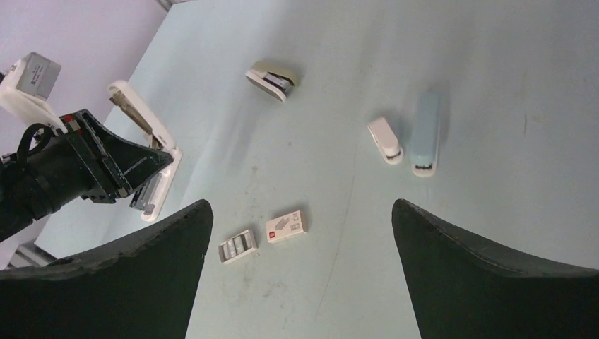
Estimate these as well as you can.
How far is the spot at (505, 57) from where the picture was taken, in cm?
40.2 cm
What's the as-the-crow-flies distance from the spot at (222, 56) to the spot at (578, 149), in cm?
62.1 cm
the depth at the spot at (179, 99), in cm?
65.9 cm
More than 79 cm between the camera and the spot at (578, 149)? Write 1 for yes and 0 for no.
0
